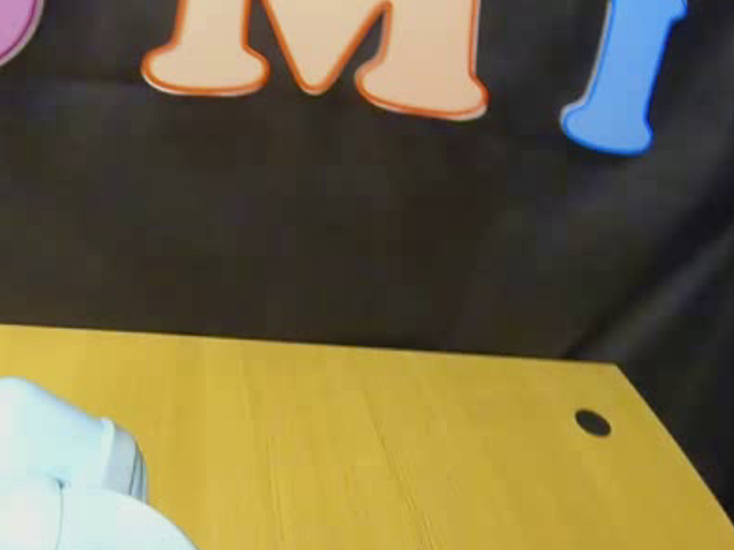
The surface at (59,284) has a depth from the camera of 623 millimeters.
Comparing the surface at (505,252) and the surface at (308,425), the more distant object is the surface at (505,252).
In this image, the depth of the wooden table at (387,492) is roughly 533 millimeters.
The distance separating the surface at (505,252) and the wooden table at (387,492) is roughly 378 millimeters.
